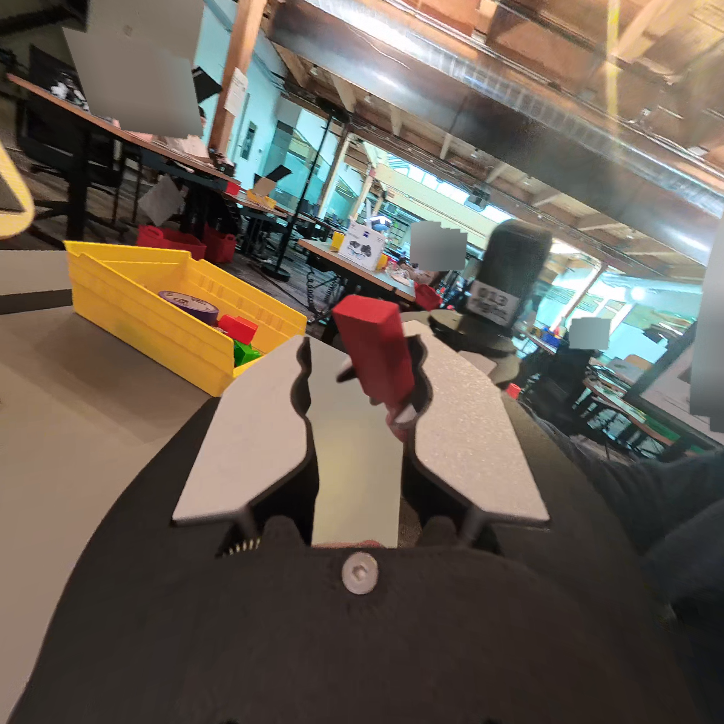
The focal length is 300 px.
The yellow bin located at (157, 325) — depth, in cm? 40.8
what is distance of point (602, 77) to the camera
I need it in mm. 2808
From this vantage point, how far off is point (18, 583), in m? 0.197
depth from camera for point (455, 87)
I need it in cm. 343.2
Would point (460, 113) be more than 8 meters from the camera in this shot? No
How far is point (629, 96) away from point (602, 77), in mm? 575
